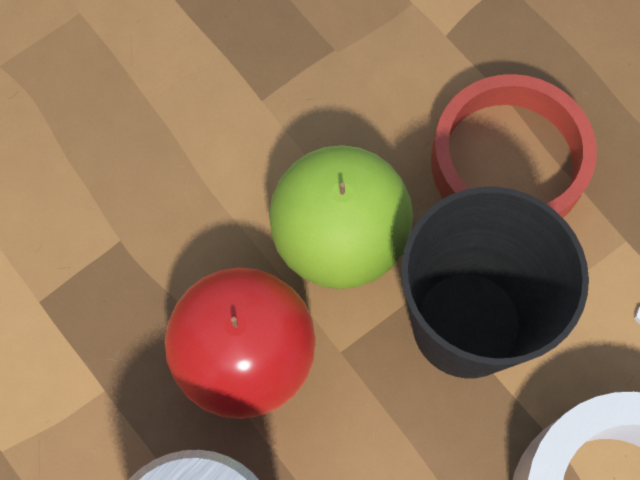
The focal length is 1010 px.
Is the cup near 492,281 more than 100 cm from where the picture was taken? No
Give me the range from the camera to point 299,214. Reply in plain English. Relative to the camera, point 299,214 sits at a depth of 51.2 cm.
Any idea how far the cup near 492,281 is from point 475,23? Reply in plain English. Measured point to point, the cup near 492,281 and point 475,23 are 16.9 cm apart.
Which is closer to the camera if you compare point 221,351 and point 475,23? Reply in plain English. Out of point 221,351 and point 475,23, closest to the camera is point 221,351.
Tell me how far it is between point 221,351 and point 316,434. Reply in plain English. Going straight from point 221,351 to point 316,434 covers 8.8 cm.
